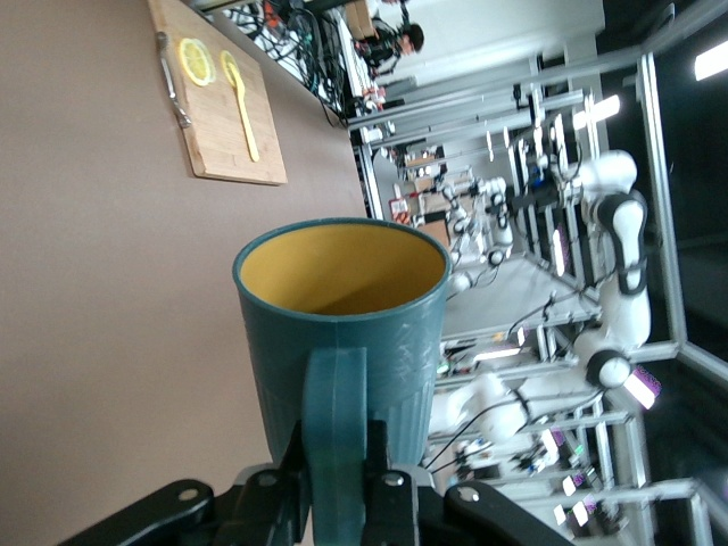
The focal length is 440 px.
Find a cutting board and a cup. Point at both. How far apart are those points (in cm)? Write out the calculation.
Cutting board: at (216, 135), depth ≈ 61.9 cm
Cup: at (342, 295), depth ≈ 19.8 cm
Offset across the image ≈ 29.0 cm
Depth offset = 61.9 − 19.8 = 42.1 cm
Total distance = √(offset across the image² + depth offset²) = √(29.0² + 42.1²) = 51.1 cm
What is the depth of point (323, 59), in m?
1.418
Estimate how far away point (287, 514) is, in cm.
10.9
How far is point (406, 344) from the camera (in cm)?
13.5
